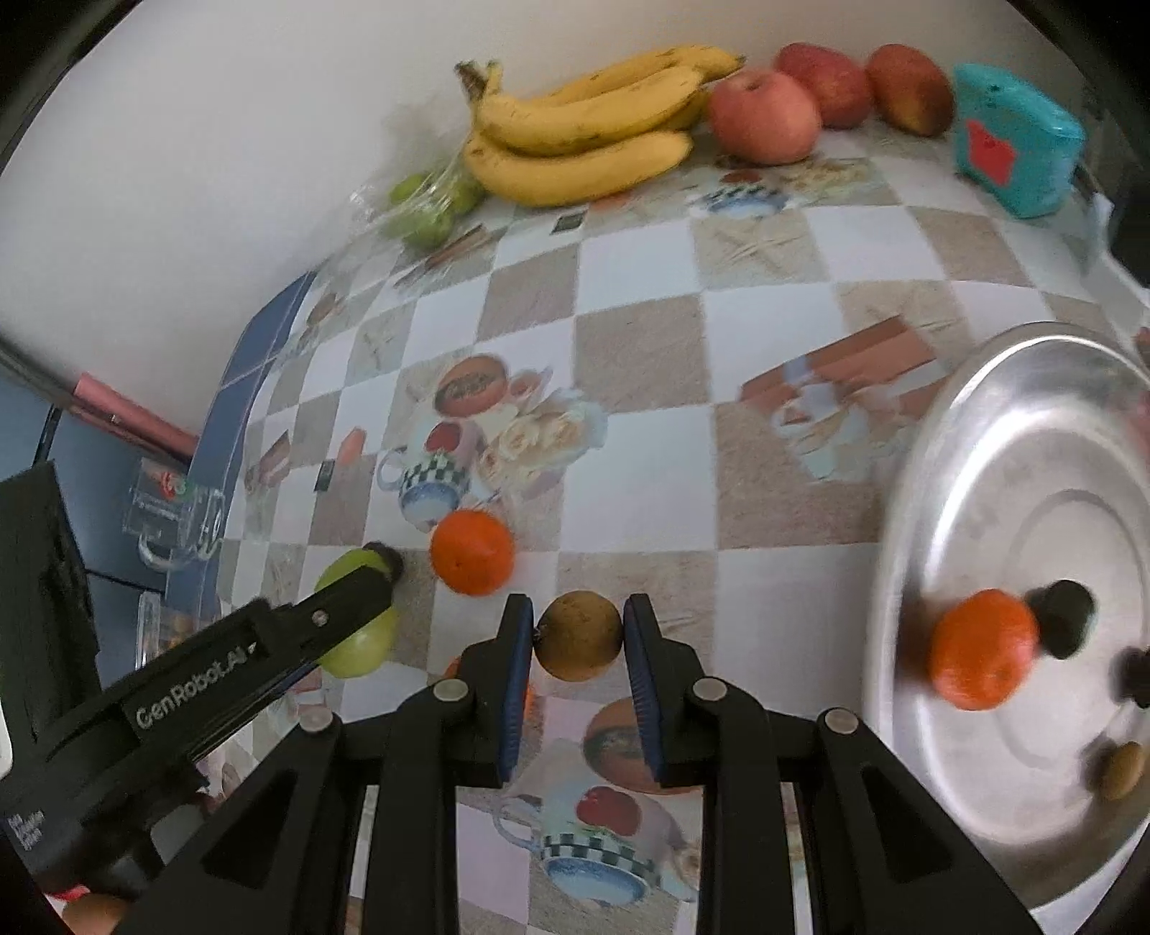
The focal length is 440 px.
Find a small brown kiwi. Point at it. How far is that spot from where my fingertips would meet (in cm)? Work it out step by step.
Where the fingertips would meet: pixel (576, 615), depth ≈ 12.9 cm
Small brown kiwi: pixel (579, 636), depth ≈ 11.6 cm
Ahead = object depth - fingertip depth = 11.6 - 12.9 = -1.3 cm
Right of the fingertips ≈ 0.1 cm
Down from the fingertips ≈ 0.2 cm
Straight-line distance = √(ahead² + right² + down²) = √((-1.3)² + 0.1² + 0.2²) = 1.3 cm
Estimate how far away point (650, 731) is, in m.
0.075
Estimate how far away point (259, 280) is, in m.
0.495
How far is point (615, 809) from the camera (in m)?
0.142
